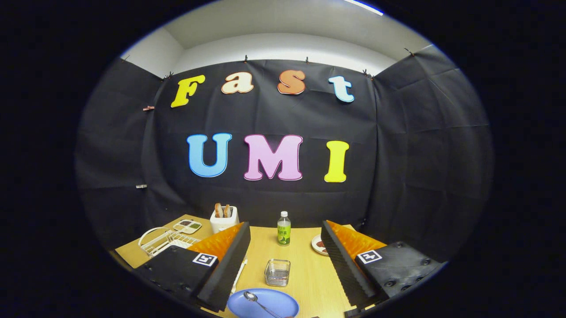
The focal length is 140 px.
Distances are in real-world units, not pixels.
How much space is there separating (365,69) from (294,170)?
1231mm

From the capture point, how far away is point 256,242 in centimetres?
60.7

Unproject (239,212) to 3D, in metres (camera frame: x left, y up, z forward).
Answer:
(0.296, -0.345, 0.836)

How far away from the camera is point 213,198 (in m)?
0.823

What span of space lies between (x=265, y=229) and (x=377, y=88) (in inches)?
56.75

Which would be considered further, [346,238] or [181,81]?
[181,81]

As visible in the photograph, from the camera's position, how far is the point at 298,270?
396mm

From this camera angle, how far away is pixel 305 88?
85.6 cm

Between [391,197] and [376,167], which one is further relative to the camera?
[376,167]

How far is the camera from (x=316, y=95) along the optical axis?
0.862 m

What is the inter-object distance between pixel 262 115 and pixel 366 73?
3.378 ft

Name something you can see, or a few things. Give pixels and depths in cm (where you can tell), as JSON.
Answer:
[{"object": "small dish", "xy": [319, 245], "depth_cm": 55.5}, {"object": "wooden table", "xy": [305, 265], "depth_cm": 42.9}, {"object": "white dish rack", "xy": [164, 240]}, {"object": "small white tray", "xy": [187, 226], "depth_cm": 60.3}, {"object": "metal spoon", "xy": [259, 301]}, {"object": "white toaster", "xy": [224, 222], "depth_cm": 53.0}]

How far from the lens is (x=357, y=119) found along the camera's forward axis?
891 millimetres

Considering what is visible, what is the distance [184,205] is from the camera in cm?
81.4

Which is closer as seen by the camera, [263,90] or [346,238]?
[346,238]

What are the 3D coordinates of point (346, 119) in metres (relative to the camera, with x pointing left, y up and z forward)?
(-0.410, 0.361, 0.883)

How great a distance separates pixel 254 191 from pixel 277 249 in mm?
415

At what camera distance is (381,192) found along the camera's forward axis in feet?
2.775
